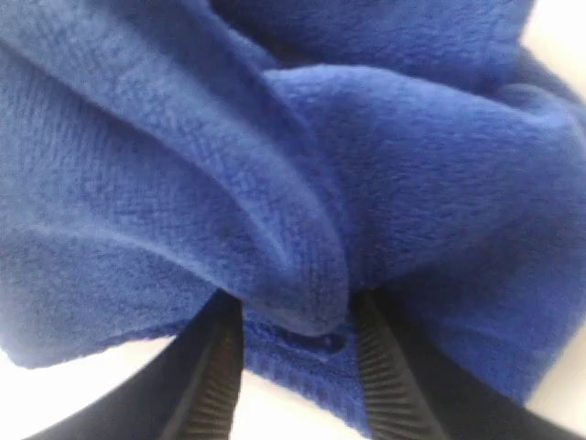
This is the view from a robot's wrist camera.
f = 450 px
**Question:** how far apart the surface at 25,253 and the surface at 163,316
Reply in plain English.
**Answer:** A string stretched from the surface at 25,253 to the surface at 163,316 would measure 3.8 cm.

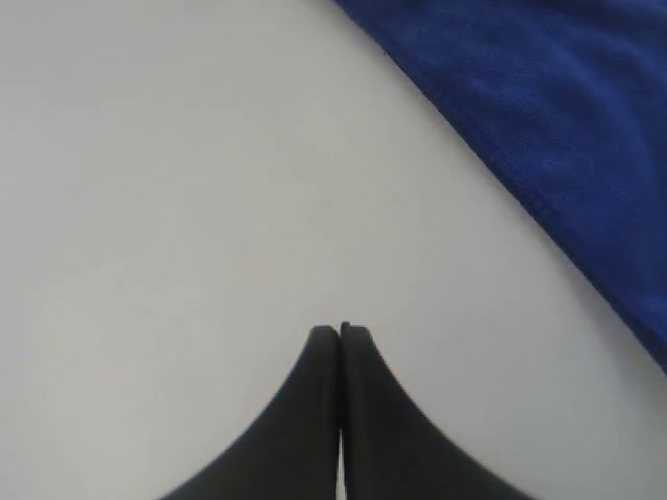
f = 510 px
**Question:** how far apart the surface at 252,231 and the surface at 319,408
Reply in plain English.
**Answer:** A string stretched from the surface at 252,231 to the surface at 319,408 would measure 14.1 cm.

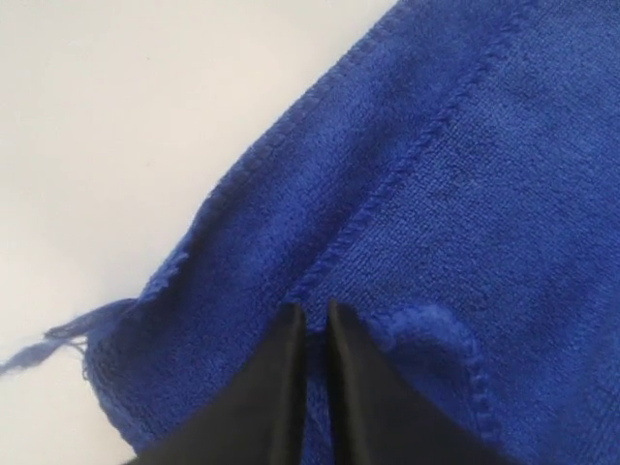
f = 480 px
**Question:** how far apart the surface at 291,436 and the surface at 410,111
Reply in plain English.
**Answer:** A string stretched from the surface at 291,436 to the surface at 410,111 would measure 9.2 cm.

